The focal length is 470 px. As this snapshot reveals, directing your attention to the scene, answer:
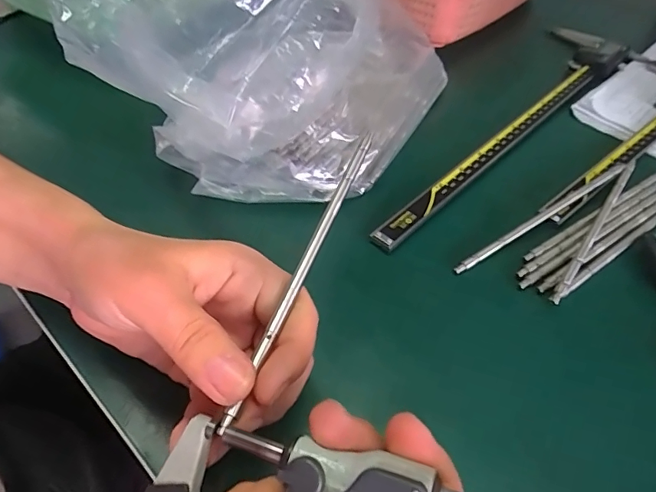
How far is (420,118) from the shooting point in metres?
0.368

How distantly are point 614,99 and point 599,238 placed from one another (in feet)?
0.621

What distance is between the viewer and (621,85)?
16.65 inches

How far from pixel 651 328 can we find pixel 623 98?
24.6cm

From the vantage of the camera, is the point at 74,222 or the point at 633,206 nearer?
the point at 74,222

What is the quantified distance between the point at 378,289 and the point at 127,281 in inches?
5.77

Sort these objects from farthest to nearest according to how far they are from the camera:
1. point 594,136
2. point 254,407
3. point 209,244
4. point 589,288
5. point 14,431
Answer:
point 594,136 → point 14,431 → point 589,288 → point 209,244 → point 254,407

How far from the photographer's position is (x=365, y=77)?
279 mm

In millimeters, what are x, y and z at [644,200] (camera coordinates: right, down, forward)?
(216, -31, 320)

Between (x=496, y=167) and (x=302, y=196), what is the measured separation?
0.148 m

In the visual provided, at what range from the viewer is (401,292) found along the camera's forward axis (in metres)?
0.274

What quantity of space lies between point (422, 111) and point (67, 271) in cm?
27.8

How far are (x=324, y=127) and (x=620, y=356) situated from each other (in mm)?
204

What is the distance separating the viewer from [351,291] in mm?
275

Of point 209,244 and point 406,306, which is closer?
point 209,244

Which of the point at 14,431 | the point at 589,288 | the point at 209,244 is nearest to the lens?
the point at 209,244

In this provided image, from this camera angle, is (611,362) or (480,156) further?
(480,156)

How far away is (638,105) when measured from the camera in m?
0.402

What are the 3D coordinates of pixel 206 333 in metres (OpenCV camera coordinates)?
(-0.044, 0.032, 0.168)

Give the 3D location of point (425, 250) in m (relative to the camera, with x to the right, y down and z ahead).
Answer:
(0.060, 0.003, 0.288)

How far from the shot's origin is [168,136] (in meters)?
0.280

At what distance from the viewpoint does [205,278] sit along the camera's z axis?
19.1 centimetres

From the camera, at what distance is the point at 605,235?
298 millimetres
